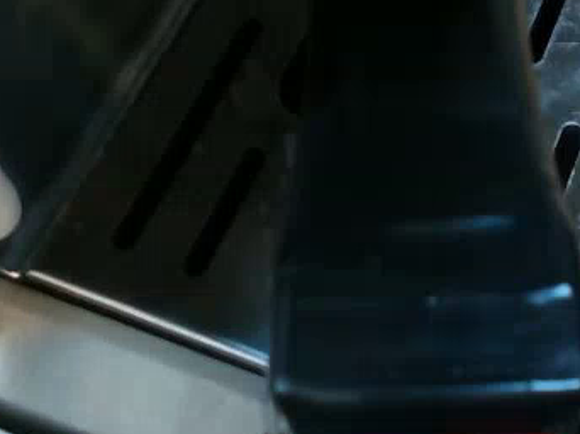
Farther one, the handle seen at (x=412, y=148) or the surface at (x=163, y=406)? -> Looks like the surface at (x=163, y=406).
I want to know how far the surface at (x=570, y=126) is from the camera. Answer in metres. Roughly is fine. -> The surface at (x=570, y=126) sits about 0.23 m away.
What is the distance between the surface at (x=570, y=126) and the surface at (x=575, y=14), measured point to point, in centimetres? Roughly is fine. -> Close to 3 cm.
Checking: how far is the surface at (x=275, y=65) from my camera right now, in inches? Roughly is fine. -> It's 9 in away.
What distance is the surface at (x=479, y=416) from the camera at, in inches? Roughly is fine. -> 3 in from the camera.
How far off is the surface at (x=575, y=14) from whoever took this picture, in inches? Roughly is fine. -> Maybe 10 in.
